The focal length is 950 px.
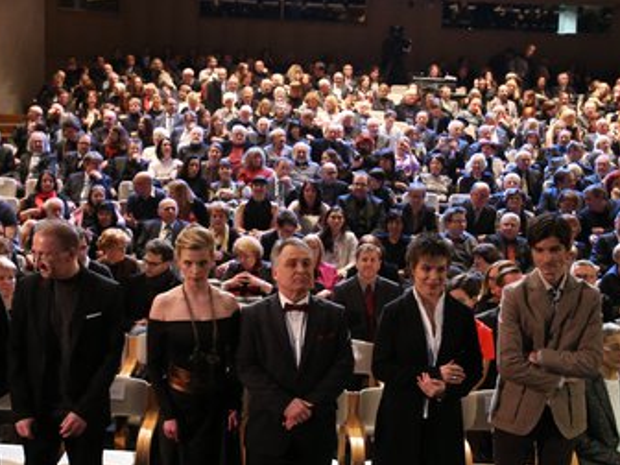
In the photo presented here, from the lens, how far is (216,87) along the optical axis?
39.3 ft

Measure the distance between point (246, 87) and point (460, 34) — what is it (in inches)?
246

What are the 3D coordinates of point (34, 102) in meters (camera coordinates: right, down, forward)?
(-3.61, -1.70, 12.38)

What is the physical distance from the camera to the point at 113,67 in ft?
44.7

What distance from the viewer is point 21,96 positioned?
13779 millimetres

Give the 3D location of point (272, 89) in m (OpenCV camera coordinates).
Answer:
(-0.46, -1.70, 11.43)

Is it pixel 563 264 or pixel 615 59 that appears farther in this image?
pixel 615 59

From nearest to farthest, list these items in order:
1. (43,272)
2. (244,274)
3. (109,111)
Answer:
(43,272)
(244,274)
(109,111)

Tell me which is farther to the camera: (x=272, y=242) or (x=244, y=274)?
(x=272, y=242)

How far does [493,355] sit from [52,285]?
1.87 meters

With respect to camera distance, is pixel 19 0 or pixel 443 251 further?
pixel 19 0

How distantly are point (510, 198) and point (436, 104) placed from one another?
460 cm

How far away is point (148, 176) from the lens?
6.89 meters

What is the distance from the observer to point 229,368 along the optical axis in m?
3.32

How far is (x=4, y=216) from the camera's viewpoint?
6.41 metres

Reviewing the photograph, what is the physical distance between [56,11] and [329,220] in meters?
9.92

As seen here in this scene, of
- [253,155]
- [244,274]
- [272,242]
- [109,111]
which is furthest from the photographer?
[109,111]

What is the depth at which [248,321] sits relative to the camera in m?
3.30

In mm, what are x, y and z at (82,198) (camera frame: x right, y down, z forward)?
(-1828, -273, 7564)

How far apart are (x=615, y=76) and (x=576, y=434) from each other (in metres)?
13.8

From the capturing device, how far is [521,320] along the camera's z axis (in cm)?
342

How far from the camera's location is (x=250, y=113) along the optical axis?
9670 mm

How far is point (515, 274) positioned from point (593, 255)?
92.2 inches
